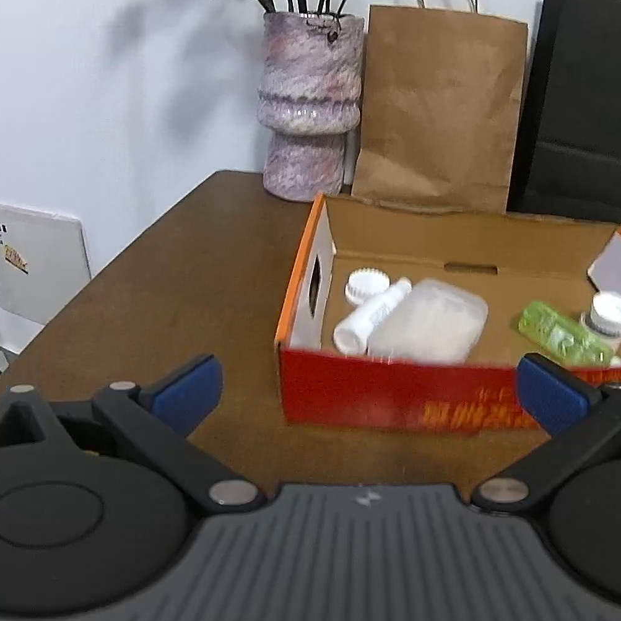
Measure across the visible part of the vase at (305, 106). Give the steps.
Real span ≈ 12.6 cm
Endpoints: (258, 104), (359, 110)
Span in the image = √((359 − 258)² + (110 − 104)²) = 101 px
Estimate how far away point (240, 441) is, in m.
0.27
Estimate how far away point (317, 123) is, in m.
0.54
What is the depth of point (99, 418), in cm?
8.0
